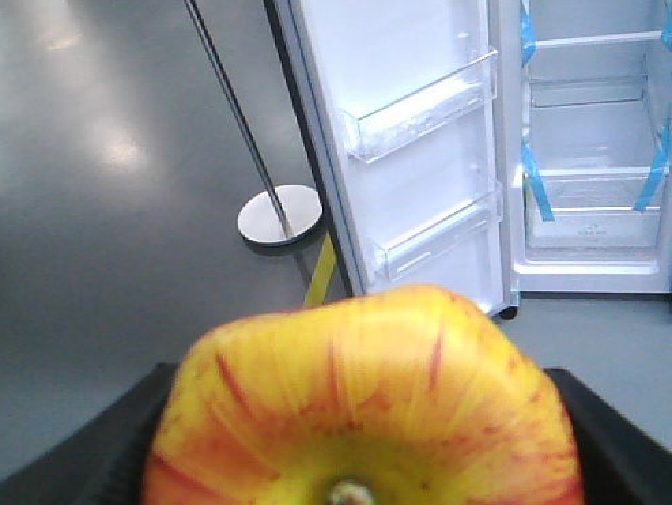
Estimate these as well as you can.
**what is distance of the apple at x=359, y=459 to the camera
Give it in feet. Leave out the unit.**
0.3

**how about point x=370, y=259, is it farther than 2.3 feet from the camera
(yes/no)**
yes

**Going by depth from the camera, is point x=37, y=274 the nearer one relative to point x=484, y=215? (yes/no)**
no

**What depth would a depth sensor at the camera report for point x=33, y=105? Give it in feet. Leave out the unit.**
10.2

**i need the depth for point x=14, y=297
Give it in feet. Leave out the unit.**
6.9

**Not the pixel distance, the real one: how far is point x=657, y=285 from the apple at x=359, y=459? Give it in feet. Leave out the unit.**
5.3

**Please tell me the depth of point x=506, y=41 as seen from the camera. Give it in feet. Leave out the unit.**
3.8

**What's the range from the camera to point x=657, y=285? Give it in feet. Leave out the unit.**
5.0

